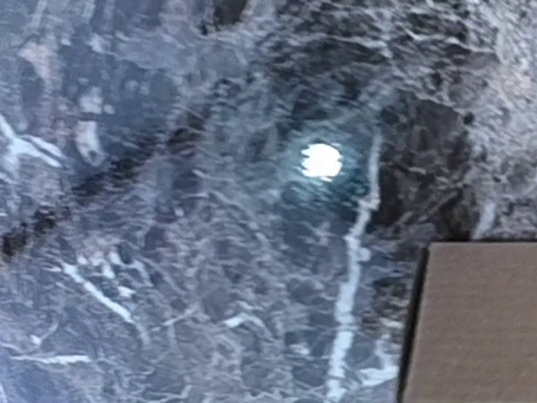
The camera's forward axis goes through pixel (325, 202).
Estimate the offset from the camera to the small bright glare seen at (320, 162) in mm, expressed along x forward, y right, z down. [130, -2, -11]
